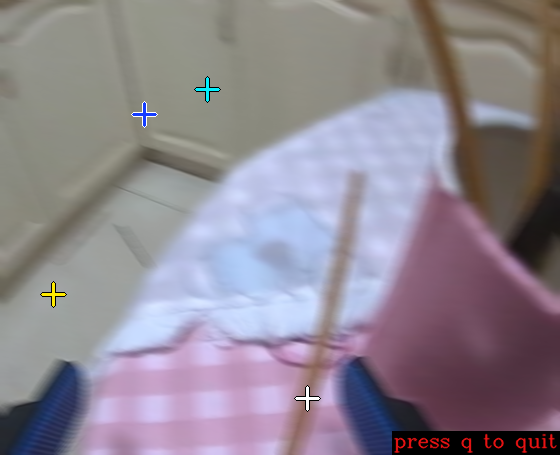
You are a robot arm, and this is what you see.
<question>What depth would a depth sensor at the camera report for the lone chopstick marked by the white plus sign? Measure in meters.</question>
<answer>0.154 m.</answer>
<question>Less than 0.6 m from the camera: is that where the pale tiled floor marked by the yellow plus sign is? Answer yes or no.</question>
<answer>No.</answer>
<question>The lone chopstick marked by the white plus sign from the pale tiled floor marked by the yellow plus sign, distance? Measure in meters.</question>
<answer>1.055 m.</answer>
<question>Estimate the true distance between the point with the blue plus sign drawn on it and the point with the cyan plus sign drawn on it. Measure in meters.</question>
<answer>0.306 m.</answer>
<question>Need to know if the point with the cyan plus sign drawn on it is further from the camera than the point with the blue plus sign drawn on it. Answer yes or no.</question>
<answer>No.</answer>
